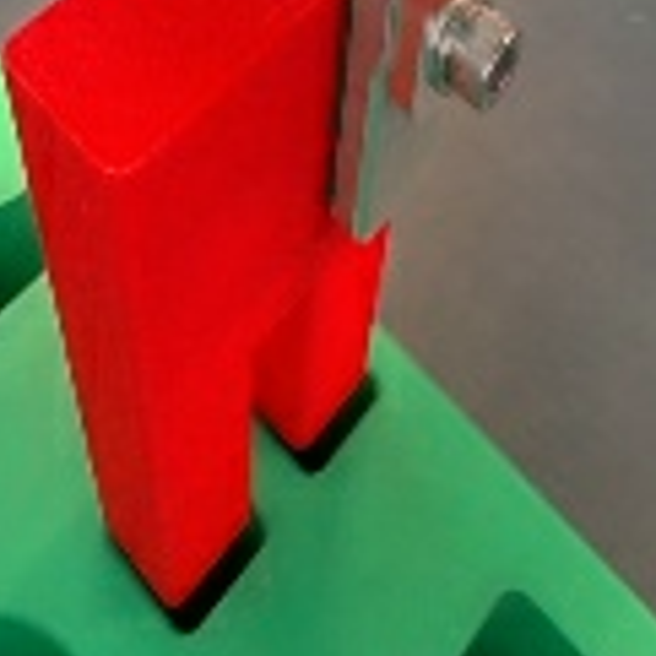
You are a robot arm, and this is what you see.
Of pixel (566, 398) and pixel (241, 447), which sits deeper in the scene?
Answer: pixel (566, 398)
Pixel (441, 458) and pixel (2, 295): which is further from the camera?
Answer: pixel (2, 295)
I wonder if pixel (165, 544) is further away from the camera than pixel (165, 18).
Answer: Yes.
From this vantage point, how far off is pixel (165, 279) in millimetres?
Answer: 114
Using depth, how far is pixel (2, 295) from pixel (566, 398) in millimetres?
Answer: 170
